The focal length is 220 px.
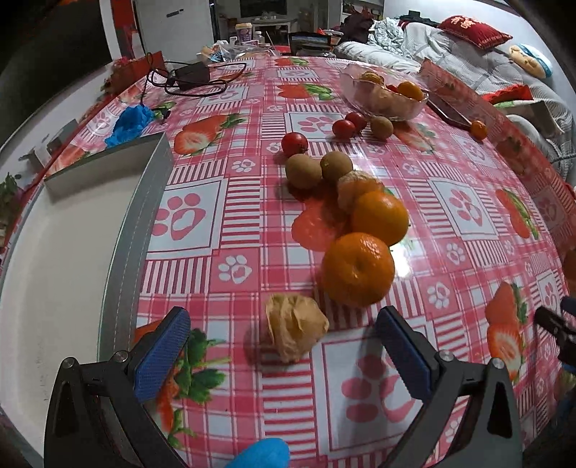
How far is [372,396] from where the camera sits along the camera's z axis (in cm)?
8.7

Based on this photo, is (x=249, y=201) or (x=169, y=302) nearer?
(x=169, y=302)

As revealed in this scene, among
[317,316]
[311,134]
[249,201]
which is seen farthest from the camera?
[311,134]

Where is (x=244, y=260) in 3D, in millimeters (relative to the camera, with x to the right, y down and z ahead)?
(-22, 9, 129)

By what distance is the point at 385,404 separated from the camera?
0.08 meters

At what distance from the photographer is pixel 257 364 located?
0.10 meters

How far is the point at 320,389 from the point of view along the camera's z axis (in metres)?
0.09

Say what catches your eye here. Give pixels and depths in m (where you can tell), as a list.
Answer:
- blue cloth (129, 121): 0.226 m
- peeled mandarin (352, 189): 0.129 m
- clear glass bowl (385, 95)

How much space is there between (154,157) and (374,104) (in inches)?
9.54

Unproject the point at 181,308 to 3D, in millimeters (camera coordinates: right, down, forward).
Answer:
(-50, 32, 100)

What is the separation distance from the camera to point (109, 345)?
79 millimetres

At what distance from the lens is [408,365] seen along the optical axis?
7.0cm

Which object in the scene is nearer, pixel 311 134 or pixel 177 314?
pixel 177 314

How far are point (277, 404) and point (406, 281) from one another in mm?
101

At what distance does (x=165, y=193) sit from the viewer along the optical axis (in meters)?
0.16

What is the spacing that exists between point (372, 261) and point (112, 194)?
0.23 metres

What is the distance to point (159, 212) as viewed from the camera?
15.3cm

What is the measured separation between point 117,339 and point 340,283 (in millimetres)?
121
